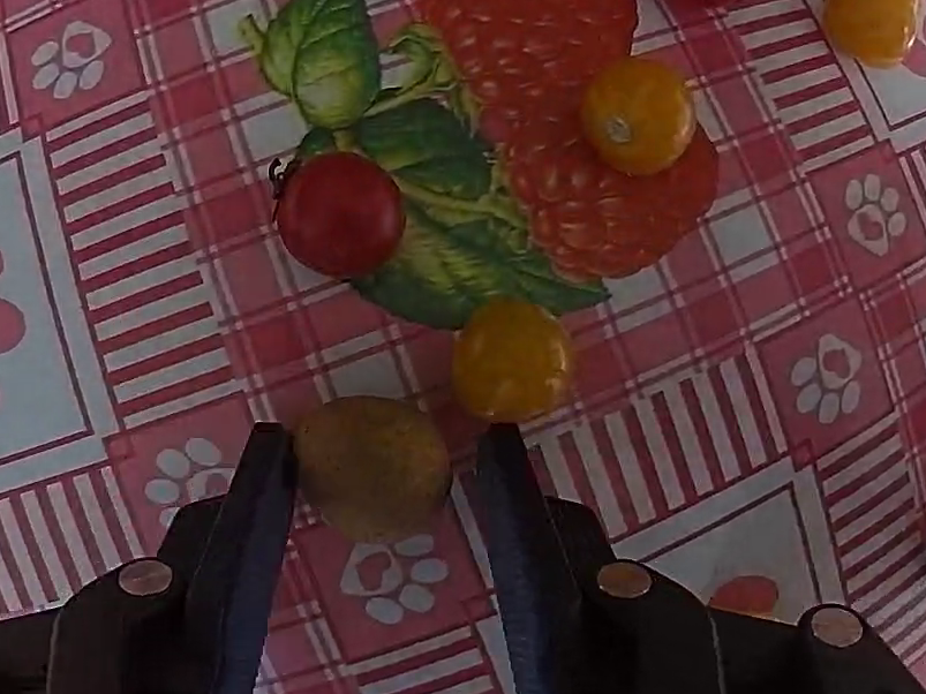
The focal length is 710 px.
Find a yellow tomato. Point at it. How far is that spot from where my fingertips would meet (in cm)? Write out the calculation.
Where the fingertips would meet: at (384, 446), depth ≈ 13.1 cm
Yellow tomato: at (512, 361), depth ≈ 11.3 cm
Ahead = object depth - fingertip depth = 11.3 - 13.1 = -1.8 cm
Right of the fingertips ≈ 2.1 cm
Down from the fingertips ≈ -1.8 cm
Straight-line distance = sqrt(ahead^2 + right^2 + down^2) = sqrt((-1.8)^2 + 2.1^2 + (-1.8)^2) = 3.3 cm
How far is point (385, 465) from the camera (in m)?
0.111
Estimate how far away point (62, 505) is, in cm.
12.5
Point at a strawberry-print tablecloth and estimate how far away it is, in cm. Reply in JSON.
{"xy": [100, 119], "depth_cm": 13.8}
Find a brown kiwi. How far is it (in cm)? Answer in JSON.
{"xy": [375, 465], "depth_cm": 11.1}
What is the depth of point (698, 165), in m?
0.136
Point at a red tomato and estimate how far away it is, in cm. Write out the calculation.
Pixel: (343, 212)
Edges: (280, 191), (401, 238)
Size in pixels = sqrt((401 - 280)^2 + (238 - 191)^2) = 130 px
True size ≈ 2.2 cm
Distance from the camera = focal length * true size / size in pixels = 710 * 2.2 / 130 = 12.0 cm
